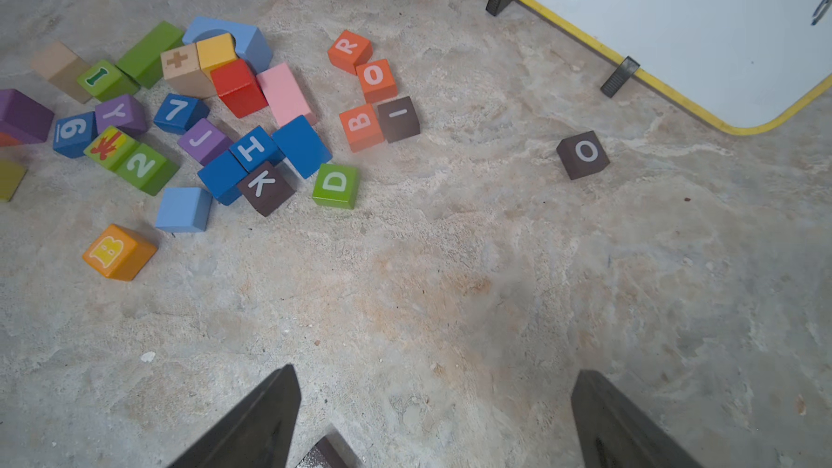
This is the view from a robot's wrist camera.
The fingertips would draw level with the green block at (141,61) after a forward move of 25.5 centimeters.
To line up with the blue block at (296,138), the gripper must shift left.
Only counting the approach direction, the blue block at (296,138) is forward of the fingertip plane by 18.8 centimeters.
The lateral correction needed for the green block at (141,61) is to the left.
The up/down offset of the blue block at (296,138) from the tool axis, in the end effector's frame, is 1.9 centimeters up.
